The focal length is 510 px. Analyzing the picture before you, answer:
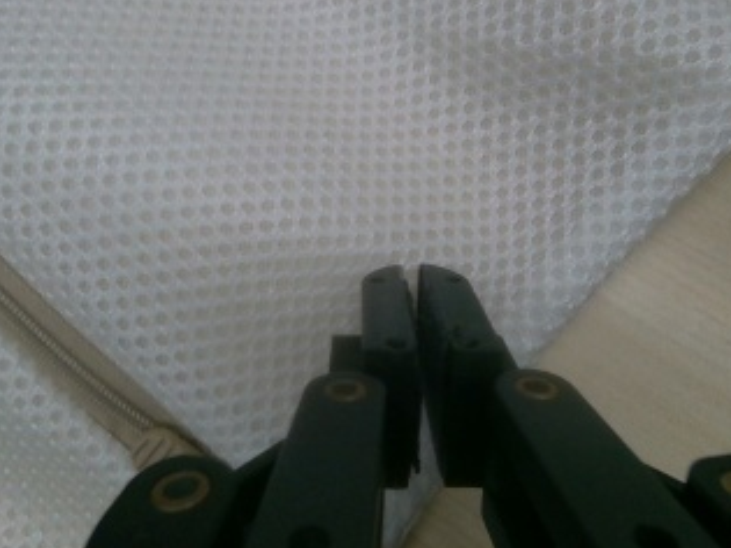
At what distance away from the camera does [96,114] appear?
11.5 centimetres

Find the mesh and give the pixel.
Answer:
(337,145)

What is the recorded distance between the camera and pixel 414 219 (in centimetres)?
11.3

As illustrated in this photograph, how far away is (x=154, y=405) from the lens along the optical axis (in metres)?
0.10

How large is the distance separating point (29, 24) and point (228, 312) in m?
0.10

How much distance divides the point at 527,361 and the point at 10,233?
118 mm

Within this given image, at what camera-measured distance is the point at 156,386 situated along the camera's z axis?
105 mm

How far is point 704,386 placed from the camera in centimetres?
12.2

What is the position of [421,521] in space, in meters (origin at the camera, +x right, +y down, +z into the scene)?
(0.011, 0.051, 0.103)

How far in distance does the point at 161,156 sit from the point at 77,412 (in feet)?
0.19

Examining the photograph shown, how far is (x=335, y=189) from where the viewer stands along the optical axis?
0.369 feet

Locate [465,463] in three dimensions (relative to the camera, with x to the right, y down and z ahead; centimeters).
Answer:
(1.5, 2.8, 7.4)

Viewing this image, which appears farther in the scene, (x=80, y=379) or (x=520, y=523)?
(x=80, y=379)

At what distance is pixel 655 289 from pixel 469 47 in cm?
7.3

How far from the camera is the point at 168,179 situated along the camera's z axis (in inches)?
4.42

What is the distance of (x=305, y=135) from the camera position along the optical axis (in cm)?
11.7

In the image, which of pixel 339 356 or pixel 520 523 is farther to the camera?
pixel 339 356

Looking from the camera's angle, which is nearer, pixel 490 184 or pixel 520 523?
pixel 520 523
